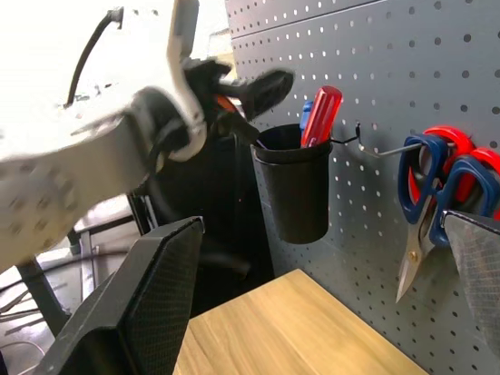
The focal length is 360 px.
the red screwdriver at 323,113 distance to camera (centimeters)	32.5
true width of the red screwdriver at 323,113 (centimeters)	2.3
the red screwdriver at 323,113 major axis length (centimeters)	5.9
